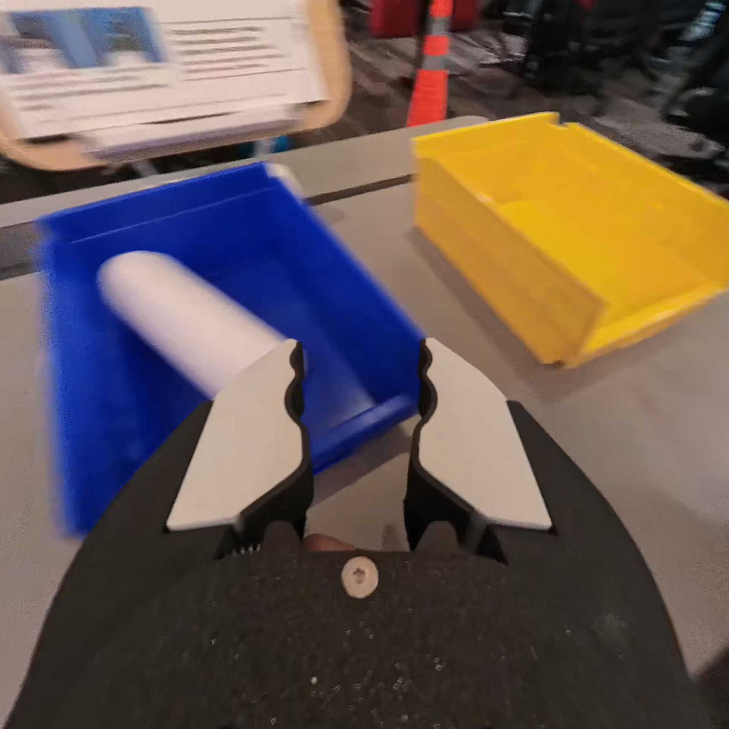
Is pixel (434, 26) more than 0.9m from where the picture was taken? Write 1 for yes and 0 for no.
1
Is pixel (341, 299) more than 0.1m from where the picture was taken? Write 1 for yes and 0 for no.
1
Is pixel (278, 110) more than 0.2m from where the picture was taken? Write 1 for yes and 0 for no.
1
